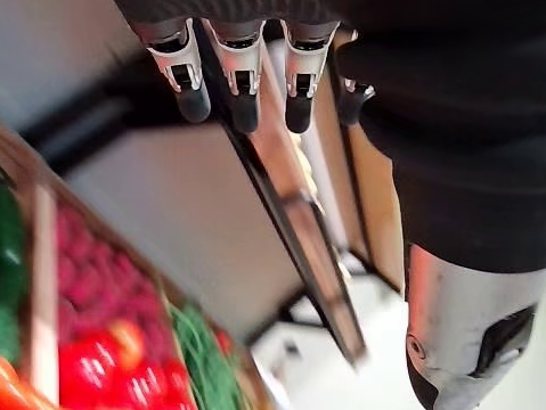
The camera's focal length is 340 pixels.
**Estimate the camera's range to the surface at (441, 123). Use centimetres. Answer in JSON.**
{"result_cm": 6.1}

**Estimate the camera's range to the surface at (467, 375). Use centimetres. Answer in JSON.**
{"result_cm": 8.2}

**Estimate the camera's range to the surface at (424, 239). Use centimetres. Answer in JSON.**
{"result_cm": 7.1}

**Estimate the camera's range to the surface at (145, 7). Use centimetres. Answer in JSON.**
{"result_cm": 8.9}

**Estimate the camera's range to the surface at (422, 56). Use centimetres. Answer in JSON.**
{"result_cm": 5.8}

